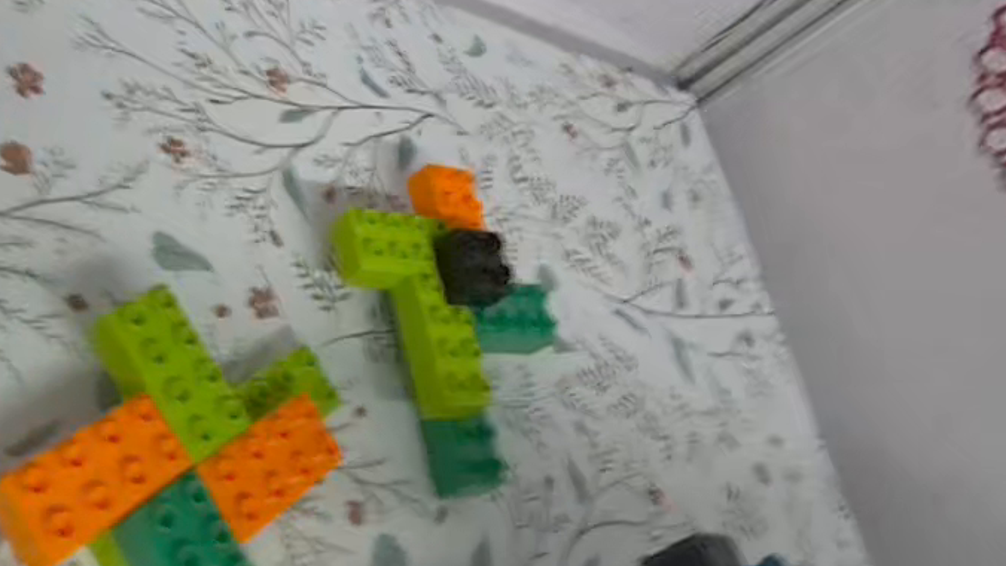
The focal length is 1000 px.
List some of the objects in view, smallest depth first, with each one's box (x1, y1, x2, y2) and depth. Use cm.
1. green toy block: [91, 286, 252, 463]; 38.1 cm
2. orange toy block: [198, 396, 341, 544]; 39.1 cm
3. green toy block: [390, 267, 493, 420]; 48.5 cm
4. green toy block: [420, 416, 506, 499]; 48.6 cm
5. green toy block: [330, 209, 439, 289]; 48.6 cm
6. black cube: [435, 229, 513, 310]; 50.2 cm
7. green toy block: [473, 284, 557, 354]; 52.7 cm
8. orange toy block: [408, 165, 485, 231]; 53.9 cm

